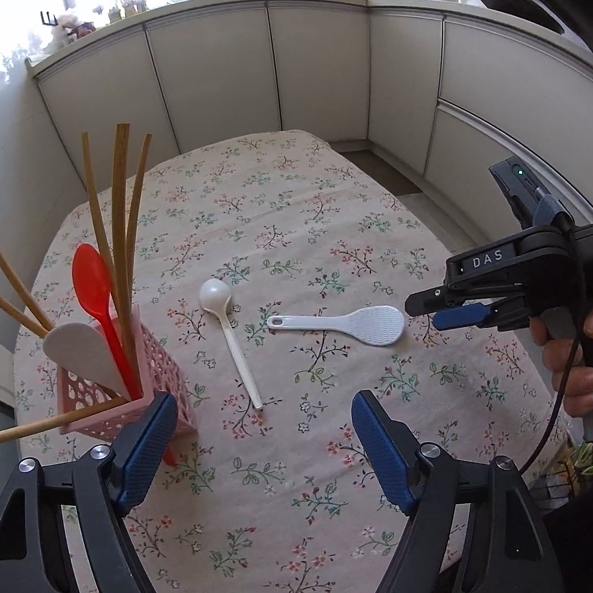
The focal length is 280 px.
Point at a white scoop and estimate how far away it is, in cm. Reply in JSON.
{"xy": [377, 325], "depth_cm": 26.3}
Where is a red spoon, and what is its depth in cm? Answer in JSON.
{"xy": [90, 280], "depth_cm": 14.6}
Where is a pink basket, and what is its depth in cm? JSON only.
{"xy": [161, 373], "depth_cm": 20.1}
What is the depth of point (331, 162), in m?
0.45
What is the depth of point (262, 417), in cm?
23.2
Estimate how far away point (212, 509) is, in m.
0.19
